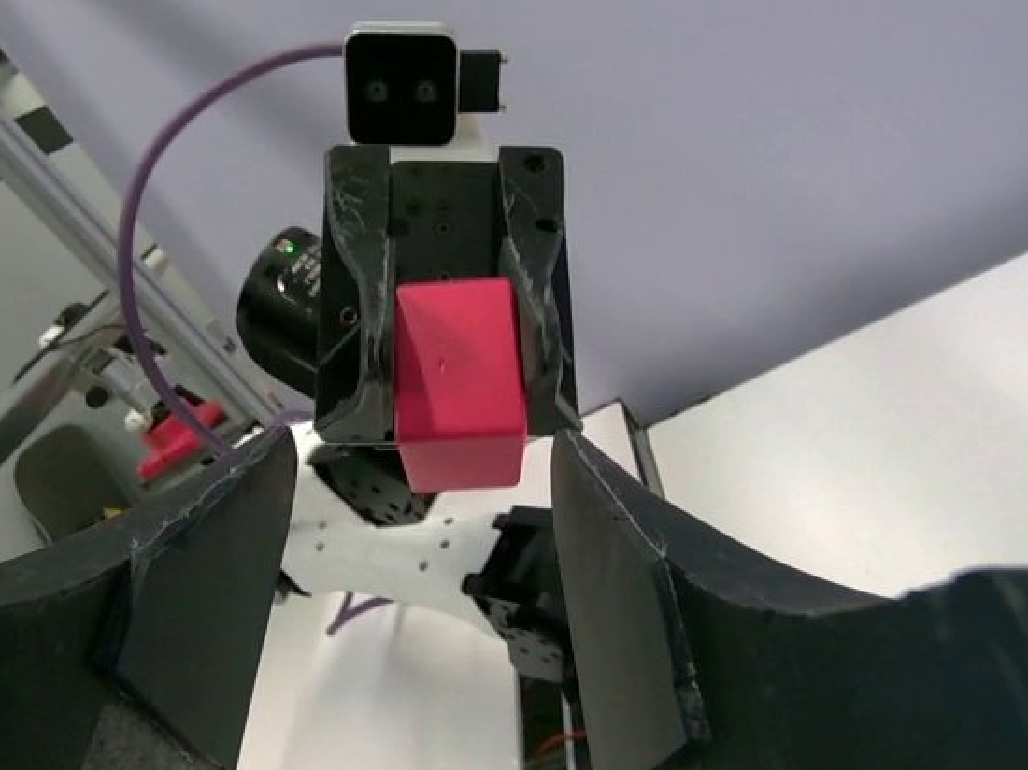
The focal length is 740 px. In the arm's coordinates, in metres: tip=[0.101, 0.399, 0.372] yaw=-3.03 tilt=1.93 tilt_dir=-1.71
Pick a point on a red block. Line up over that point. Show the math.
Red block: at (458, 376)
Going straight down, the gripper lands: below the picture
Offset right in the picture ≈ 0.008 m
Offset up in the picture ≈ 0.025 m
Picture right, in the arm's axes = (cos(yaw), sin(yaw)) = (cos(-3.03), sin(-3.03)) = (-0.994, -0.111)
Picture up, in the arm's axes = (-sin(yaw), cos(yaw)) = (0.111, -0.994)
Move = offset right × picture right + offset up × picture up = 0.008 × (-0.994, -0.111) + 0.025 × (0.111, -0.994) = (-0.005, -0.026) m
New position = tip + move = (0.101, 0.399) + (-0.005, -0.026) = (0.096, 0.373) m
Length of the move = √((-0.005)² + (-0.026)²) = 0.026 m
Lined up to begin with (within 0.02 m)? 0.026 ≥ 0.02, so no
